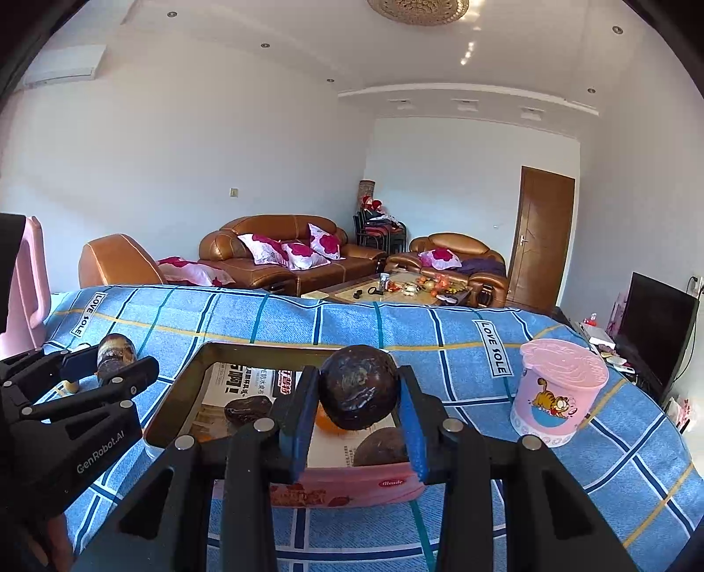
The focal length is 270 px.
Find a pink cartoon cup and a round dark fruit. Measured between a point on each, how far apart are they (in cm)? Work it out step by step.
Pink cartoon cup: at (559, 396), depth ~ 17.8 cm
Round dark fruit: at (357, 374), depth ~ 10.5 cm
Offset across the image ~ 18.7 cm
Depth offset = 17.8 - 10.5 = 7.3 cm
Total distance = sqrt(offset across the image**2 + depth offset**2) = sqrt(18.7**2 + 7.3**2) = 20.1 cm
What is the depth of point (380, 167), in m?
4.158
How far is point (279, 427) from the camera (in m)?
0.080
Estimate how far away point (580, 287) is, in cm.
265.5
